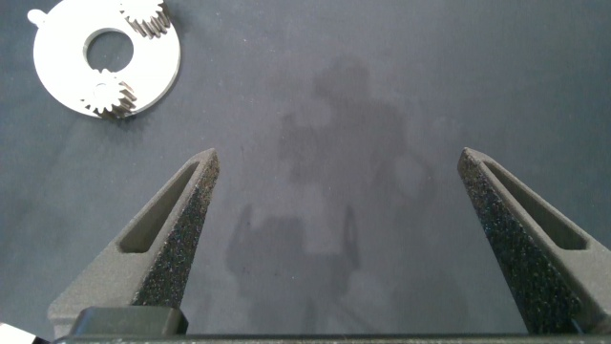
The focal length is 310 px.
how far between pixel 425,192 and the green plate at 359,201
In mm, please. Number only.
Green plate not found.

what is distance between pixel 221,216 and the plate at 66,71
In mm, please. Number only.
209

